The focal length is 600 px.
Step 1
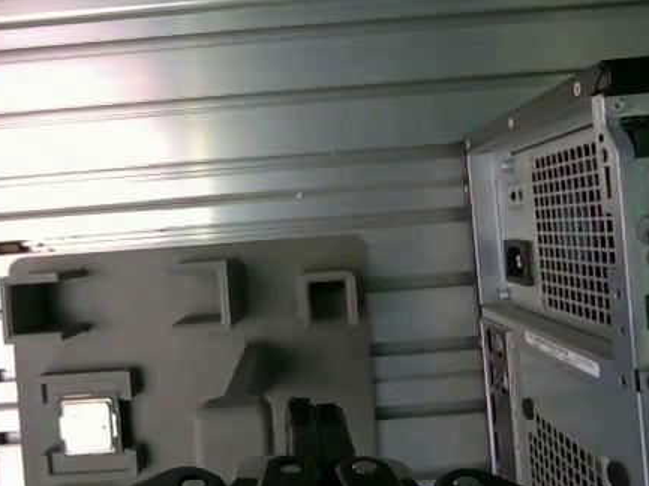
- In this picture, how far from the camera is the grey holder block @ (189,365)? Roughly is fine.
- 362 mm
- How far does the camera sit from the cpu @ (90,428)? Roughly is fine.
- 351 mm
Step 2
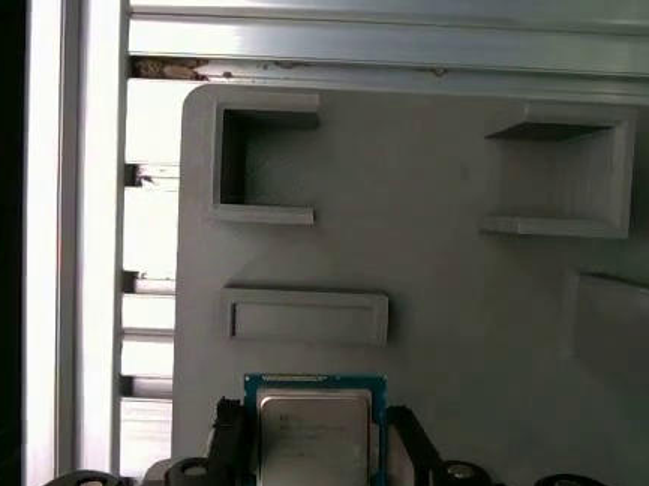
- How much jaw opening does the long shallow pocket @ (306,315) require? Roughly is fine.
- 18 mm
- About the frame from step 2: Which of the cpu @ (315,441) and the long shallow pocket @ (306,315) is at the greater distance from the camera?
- the long shallow pocket
